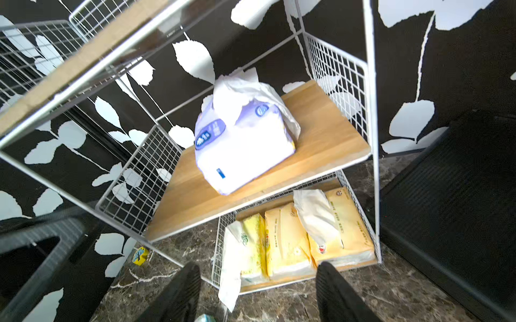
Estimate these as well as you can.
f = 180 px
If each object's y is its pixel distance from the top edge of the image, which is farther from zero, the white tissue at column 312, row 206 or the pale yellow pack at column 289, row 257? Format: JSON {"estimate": "the pale yellow pack"}
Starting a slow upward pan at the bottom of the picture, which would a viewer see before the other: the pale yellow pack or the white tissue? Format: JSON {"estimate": "the pale yellow pack"}
